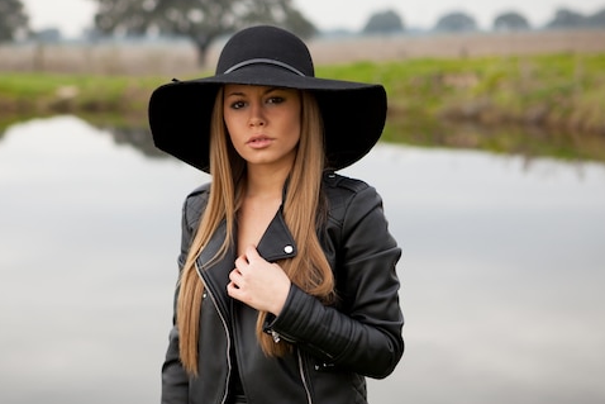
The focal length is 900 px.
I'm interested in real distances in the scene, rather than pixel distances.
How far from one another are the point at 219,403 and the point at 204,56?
40135mm

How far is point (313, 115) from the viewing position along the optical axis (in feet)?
6.77

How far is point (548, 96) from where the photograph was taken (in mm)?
21670

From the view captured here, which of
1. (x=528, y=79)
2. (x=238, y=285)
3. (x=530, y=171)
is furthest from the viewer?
(x=528, y=79)

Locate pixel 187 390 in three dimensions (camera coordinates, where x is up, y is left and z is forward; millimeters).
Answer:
(-454, 276, 2169)

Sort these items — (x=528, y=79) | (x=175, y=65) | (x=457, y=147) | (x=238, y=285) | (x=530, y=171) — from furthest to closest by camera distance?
(x=175, y=65), (x=528, y=79), (x=457, y=147), (x=530, y=171), (x=238, y=285)

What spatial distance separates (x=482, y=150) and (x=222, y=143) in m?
15.7

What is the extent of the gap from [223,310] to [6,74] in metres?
34.4

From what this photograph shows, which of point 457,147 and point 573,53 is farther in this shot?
point 573,53

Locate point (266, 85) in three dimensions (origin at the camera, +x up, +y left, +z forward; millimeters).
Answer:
(253, 78, 1948)

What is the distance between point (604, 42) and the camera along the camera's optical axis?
2995 centimetres

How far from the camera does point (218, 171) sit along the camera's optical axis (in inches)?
84.7

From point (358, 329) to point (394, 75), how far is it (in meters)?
25.6

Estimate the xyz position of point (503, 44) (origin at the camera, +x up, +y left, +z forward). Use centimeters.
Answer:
(622, -794, 3586)

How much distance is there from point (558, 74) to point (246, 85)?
21749 mm

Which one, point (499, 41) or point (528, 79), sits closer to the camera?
point (528, 79)

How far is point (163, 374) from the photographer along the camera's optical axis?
2179 millimetres

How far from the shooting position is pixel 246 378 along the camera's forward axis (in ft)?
6.44

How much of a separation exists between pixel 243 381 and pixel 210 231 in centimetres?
37

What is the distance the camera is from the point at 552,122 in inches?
825

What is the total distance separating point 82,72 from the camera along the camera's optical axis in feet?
117

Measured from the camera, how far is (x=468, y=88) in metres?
24.7

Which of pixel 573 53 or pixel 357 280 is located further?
pixel 573 53
